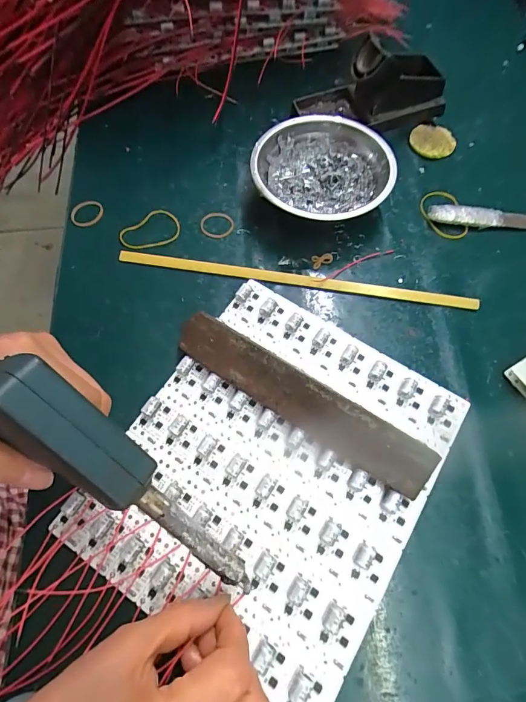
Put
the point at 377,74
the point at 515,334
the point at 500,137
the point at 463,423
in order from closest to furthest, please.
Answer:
the point at 463,423 → the point at 515,334 → the point at 377,74 → the point at 500,137

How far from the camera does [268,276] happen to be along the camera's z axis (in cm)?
33.4

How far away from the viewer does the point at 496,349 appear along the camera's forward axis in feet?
1.012

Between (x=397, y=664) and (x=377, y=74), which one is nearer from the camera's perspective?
(x=397, y=664)

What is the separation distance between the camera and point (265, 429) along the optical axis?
28.1 cm

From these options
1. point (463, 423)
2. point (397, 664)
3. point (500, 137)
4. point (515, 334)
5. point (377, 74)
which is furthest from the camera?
point (500, 137)

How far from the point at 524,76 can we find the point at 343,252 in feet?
1.128

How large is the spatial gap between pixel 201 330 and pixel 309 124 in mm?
238

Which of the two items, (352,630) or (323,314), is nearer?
(352,630)

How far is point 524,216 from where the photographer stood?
36.0 centimetres

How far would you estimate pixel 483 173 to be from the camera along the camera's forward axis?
38.7 cm

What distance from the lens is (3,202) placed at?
1291mm

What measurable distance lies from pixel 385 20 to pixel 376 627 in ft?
2.042

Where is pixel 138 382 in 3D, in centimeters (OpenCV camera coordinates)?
(-9.9, 2.5, 29.9)

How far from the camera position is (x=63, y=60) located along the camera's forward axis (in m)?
0.391

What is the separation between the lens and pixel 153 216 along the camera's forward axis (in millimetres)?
362

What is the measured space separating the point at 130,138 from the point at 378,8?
326 mm

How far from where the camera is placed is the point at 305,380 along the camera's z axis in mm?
269

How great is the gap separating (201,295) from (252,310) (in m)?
0.048

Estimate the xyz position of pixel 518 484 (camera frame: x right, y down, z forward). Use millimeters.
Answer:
(180, 94, 267)

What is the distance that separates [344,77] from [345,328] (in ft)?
0.998

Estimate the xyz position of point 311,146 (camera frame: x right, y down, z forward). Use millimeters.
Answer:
(48, -203, 376)

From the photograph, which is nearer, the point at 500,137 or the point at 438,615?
the point at 438,615
